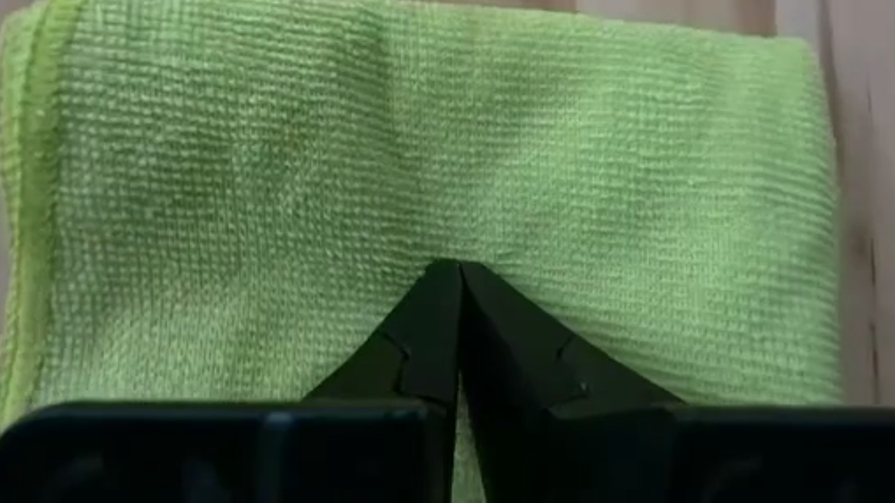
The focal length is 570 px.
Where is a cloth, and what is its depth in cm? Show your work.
Pixel: (412, 187)
Endpoints: (5, 219), (838, 210)
Span in the image = sqrt((838 - 5)^2 + (219 - 210)^2) = 833 px
Physical span: about 14.9 cm
Depth = focal length * physical span / span in the image = 570 * 14.9 / 833 = 10.2 cm
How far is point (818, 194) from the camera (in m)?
0.10
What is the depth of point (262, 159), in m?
0.10
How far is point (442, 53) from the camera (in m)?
0.11
